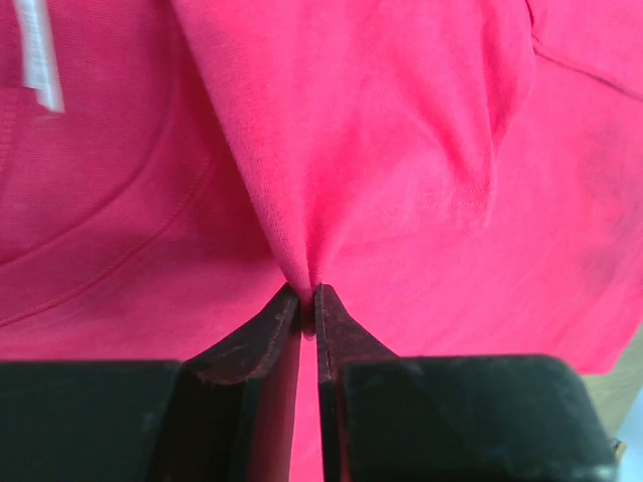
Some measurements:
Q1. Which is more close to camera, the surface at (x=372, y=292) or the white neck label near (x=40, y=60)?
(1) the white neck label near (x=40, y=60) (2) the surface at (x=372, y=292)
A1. 1

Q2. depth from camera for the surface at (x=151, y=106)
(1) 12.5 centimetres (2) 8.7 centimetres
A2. 1

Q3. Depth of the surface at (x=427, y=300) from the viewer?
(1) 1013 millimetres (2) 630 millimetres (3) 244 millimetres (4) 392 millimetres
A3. 3

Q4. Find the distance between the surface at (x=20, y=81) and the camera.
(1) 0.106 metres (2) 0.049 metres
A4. 1

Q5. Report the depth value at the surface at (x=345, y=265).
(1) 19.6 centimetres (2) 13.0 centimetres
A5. 1

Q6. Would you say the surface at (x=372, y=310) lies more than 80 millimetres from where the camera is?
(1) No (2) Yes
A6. 2

